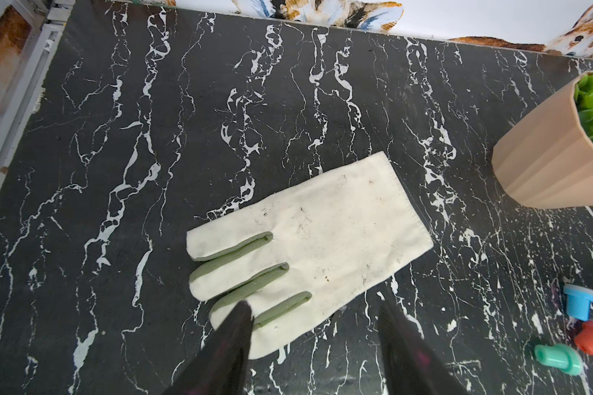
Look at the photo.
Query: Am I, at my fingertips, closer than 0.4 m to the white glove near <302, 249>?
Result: yes
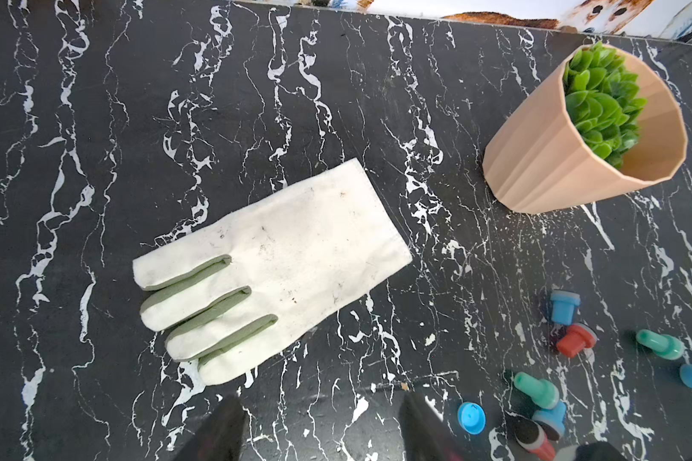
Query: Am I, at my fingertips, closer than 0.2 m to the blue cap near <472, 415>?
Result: no
